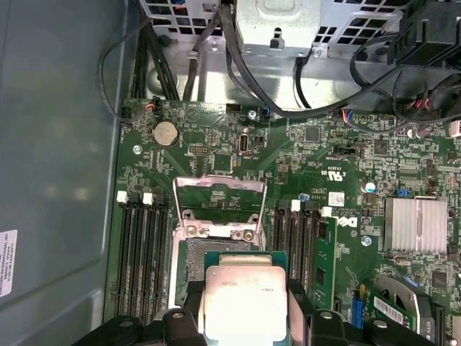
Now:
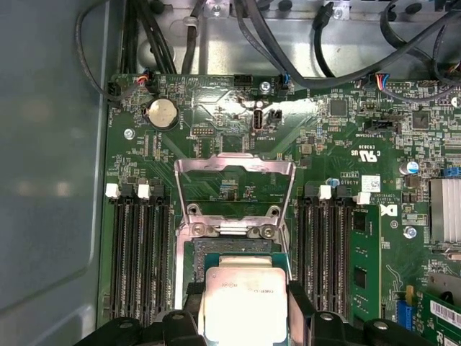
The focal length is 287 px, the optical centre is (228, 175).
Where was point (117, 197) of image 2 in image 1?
[125, 202]
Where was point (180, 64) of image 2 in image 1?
[182, 90]
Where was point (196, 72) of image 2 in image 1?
[195, 97]
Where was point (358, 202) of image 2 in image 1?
[322, 215]
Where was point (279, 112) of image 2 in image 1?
[262, 137]
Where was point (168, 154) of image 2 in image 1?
[169, 167]
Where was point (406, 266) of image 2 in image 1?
[362, 268]
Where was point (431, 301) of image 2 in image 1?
[375, 297]
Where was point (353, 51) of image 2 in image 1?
[329, 85]
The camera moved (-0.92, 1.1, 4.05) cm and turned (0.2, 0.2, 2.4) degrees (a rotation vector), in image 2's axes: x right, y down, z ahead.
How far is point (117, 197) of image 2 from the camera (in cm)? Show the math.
In image 1: (125, 202)
Lens distortion: small
Corrected for the turn = (125, 202) rotated by (-0.2, -0.2, -2.4) degrees = (125, 207)
Shift in y = 207 - 197 = 10 px
Pixels from centre = 207 - 175 = 32 px
Depth = (focal length * move down - pixels from centre * move ahead) / shift = (287 * 1.1 - 32 * 4.05) / 10 = (315.7 - 129.6) / 10 = 186.1 / 10 = 18.6 cm
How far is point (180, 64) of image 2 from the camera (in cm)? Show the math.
In image 1: (182, 90)
Lens distortion: small
Corrected for the turn = (182, 90) rotated by (-0.2, -0.2, -2.4) degrees = (178, 93)
Shift in y = 93 - 64 = 29 px
Pixels from centre = 93 - 175 = -82 px
Depth = (focal length * move down - pixels from centre * move ahead) / shift = (287 * 1.1 - (-82) * 4.05) / 29 = (315.7 - (-332.1)) / 29 = 647.8 / 29 = 22.3 cm
